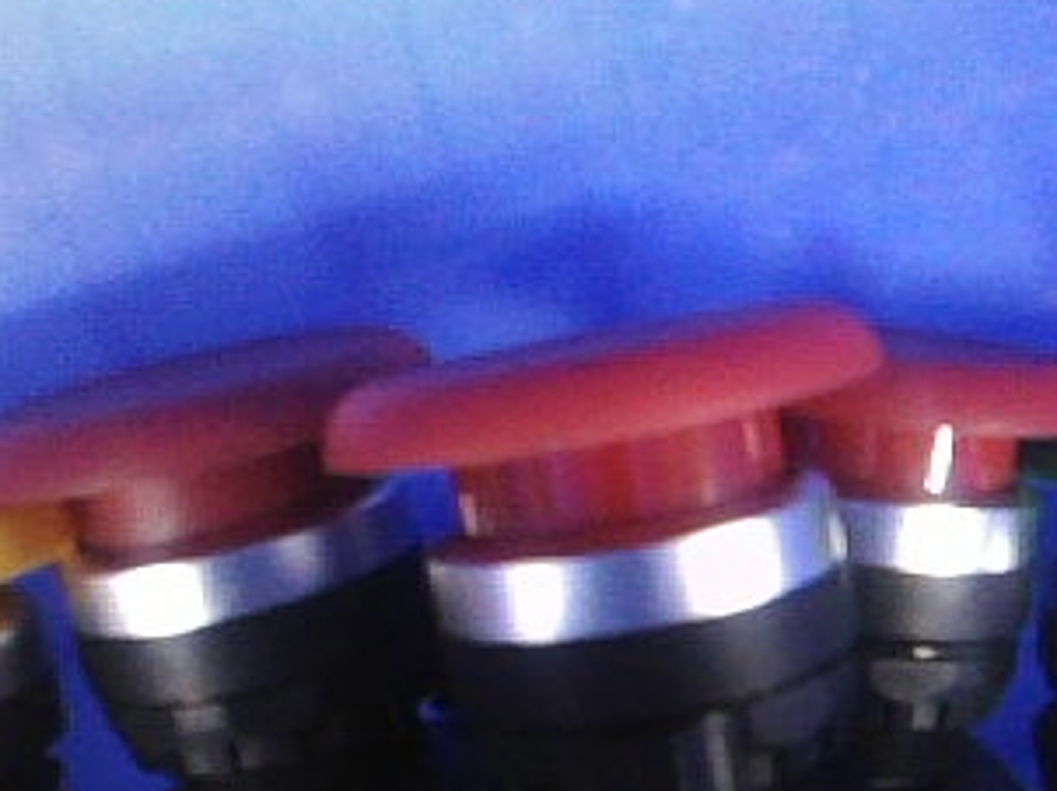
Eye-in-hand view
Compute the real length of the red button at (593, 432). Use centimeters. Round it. 3 cm.
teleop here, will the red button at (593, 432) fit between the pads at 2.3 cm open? Yes.
